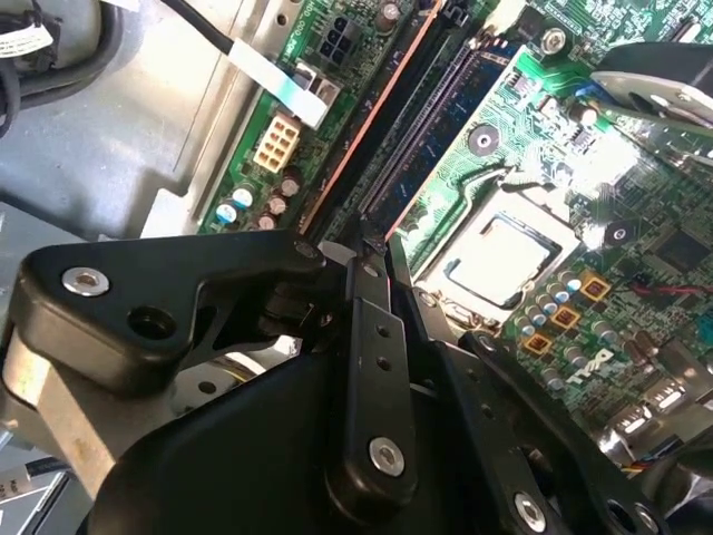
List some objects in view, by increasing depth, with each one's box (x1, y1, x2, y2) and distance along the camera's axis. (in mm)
1. black cable: [162, 0, 234, 56]; 143 mm
2. blue RAM stick: [365, 41, 521, 234]; 145 mm
3. black cable: [20, 2, 124, 97]; 161 mm
4. black cable: [20, 75, 99, 109]; 168 mm
5. green computer motherboard: [202, 0, 713, 432]; 199 mm

